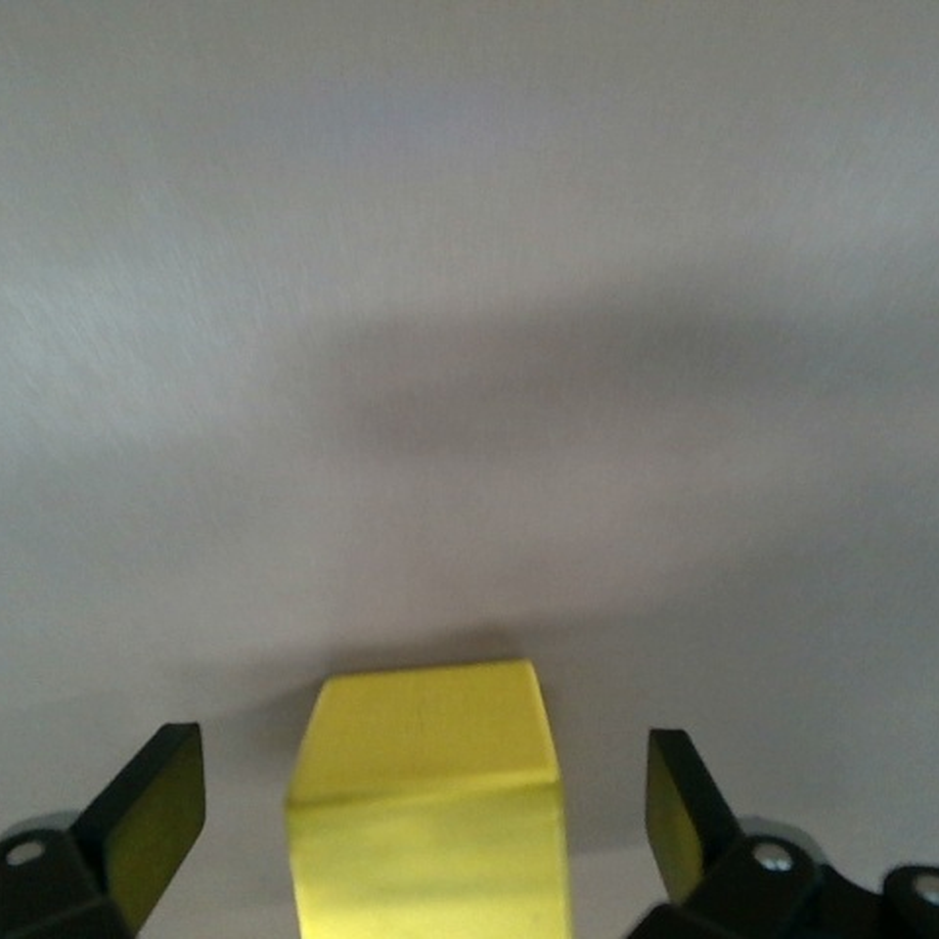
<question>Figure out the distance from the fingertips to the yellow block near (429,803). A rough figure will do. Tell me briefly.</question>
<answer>It measures 3 centimetres.</answer>
